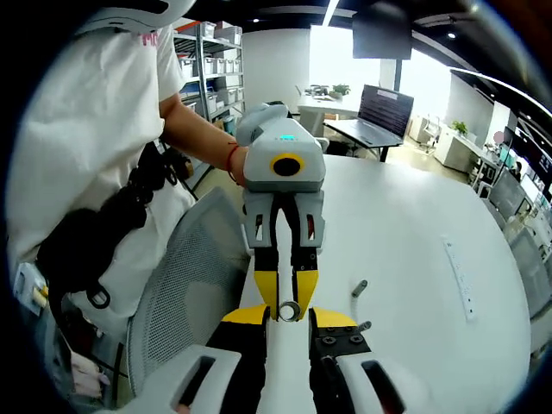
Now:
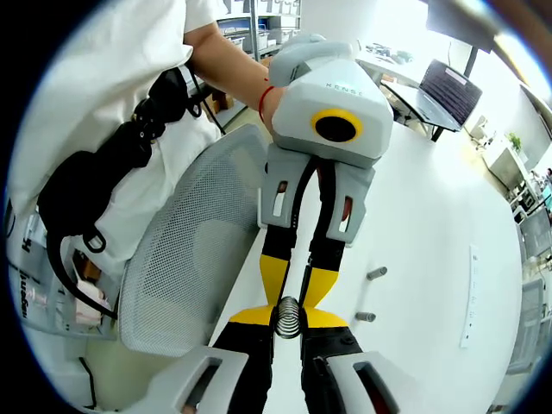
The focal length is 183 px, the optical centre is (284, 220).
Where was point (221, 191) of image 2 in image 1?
[203, 250]
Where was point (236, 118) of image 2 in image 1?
[198, 186]
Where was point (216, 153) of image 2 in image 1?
[195, 215]
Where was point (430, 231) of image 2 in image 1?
[399, 239]
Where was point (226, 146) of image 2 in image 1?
[202, 208]
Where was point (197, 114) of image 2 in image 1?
[174, 182]
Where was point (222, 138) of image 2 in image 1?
[196, 203]
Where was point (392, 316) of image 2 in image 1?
[389, 320]
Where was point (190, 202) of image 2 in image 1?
[178, 262]
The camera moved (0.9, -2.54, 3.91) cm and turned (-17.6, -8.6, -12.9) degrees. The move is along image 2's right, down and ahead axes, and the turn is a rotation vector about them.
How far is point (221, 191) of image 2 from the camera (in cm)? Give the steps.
In image 1: (203, 250)
Lens distortion: too large to triangulate
Depth: about 31.2 cm
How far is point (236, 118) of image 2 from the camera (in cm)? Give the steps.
In image 1: (198, 186)
Lens distortion: too large to triangulate
Depth: about 172.7 cm
